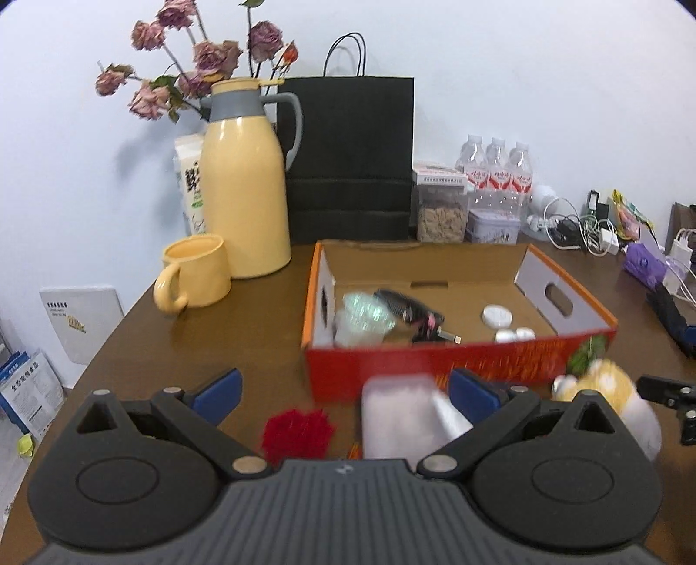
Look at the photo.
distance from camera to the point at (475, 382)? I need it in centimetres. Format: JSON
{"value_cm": 11.6}
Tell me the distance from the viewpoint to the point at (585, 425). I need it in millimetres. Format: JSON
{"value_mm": 73}
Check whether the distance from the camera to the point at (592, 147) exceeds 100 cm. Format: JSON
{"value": false}
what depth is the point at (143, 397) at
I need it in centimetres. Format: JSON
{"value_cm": 27.7}
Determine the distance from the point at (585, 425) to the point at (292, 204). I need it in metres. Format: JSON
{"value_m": 0.595}
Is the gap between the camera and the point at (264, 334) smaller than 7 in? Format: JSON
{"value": false}
